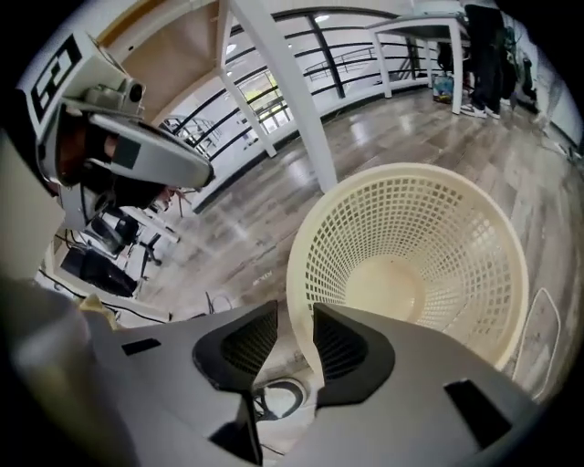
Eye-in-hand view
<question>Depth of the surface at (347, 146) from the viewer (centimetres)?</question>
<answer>65.8 centimetres</answer>
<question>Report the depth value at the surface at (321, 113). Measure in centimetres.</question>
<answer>92.1 centimetres</answer>
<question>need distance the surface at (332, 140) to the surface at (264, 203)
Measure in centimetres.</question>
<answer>58.7 centimetres</answer>
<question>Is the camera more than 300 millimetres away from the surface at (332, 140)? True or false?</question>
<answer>true</answer>
